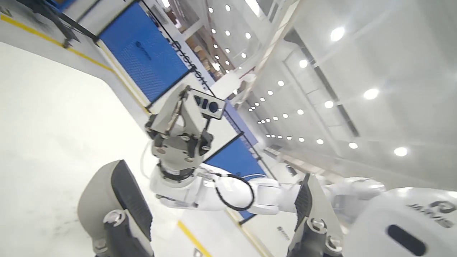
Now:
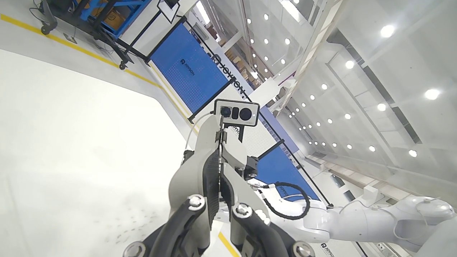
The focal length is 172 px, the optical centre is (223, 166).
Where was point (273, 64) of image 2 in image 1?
[234, 57]
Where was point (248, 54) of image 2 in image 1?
[210, 44]
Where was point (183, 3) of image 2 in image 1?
out of view
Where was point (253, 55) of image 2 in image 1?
[215, 45]
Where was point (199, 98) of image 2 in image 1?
[156, 85]
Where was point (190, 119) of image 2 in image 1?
[147, 108]
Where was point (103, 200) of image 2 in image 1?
[37, 188]
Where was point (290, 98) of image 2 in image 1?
[250, 92]
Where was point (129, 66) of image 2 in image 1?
[74, 45]
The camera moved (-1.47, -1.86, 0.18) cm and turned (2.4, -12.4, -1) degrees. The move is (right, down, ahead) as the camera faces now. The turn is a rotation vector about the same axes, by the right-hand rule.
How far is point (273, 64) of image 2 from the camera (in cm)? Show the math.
Same point in image 1: (234, 57)
Lens distortion: small
Without the rotation = (234, 57) rotated by (-2.4, 12.4, 1) degrees = (274, 63)
Shift in x = 274 - 273 = 1 px, too small to triangulate
Depth by eye: about 634.2 cm
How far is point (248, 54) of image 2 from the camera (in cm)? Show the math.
Same point in image 1: (210, 44)
Lens distortion: small
Without the rotation = (210, 44) rotated by (-2.4, 12.4, 1) degrees = (249, 54)
Shift in x = 249 - 248 = 1 px, too small to triangulate
Depth by eye: about 640.7 cm
